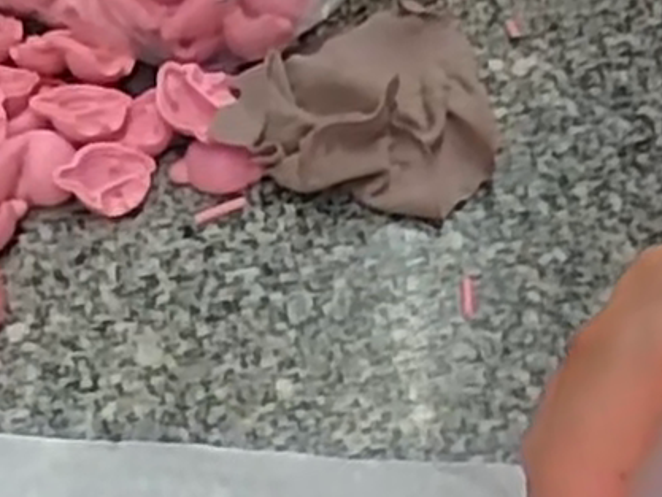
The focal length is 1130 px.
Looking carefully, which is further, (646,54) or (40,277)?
(646,54)

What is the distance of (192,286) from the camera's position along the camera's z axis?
0.41m

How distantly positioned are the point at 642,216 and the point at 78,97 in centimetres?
22.1

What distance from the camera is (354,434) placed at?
0.37m

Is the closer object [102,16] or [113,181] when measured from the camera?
[113,181]

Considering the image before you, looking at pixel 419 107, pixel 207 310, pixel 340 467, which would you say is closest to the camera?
pixel 340 467

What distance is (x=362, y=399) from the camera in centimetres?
38.1

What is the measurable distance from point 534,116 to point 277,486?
198 mm

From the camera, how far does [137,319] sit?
0.41 metres

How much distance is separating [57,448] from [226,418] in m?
0.06

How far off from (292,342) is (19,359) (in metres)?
0.10

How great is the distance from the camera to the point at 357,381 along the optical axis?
38.5 cm

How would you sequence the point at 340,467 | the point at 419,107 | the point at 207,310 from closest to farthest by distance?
the point at 340,467 < the point at 207,310 < the point at 419,107

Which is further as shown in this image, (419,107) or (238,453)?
(419,107)

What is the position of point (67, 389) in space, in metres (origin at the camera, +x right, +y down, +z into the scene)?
(-0.091, 0.048, 0.384)

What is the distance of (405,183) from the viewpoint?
0.44 metres

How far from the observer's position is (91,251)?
42.7cm

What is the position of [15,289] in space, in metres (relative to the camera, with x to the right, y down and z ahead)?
(-0.116, 0.015, 0.414)

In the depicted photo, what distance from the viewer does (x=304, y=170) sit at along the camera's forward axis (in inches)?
16.77

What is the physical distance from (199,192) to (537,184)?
5.18 inches

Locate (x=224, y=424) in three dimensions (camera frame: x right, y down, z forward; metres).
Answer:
(-0.036, 0.059, 0.375)

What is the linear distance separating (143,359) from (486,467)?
0.12 m

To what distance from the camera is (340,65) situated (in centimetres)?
46.2
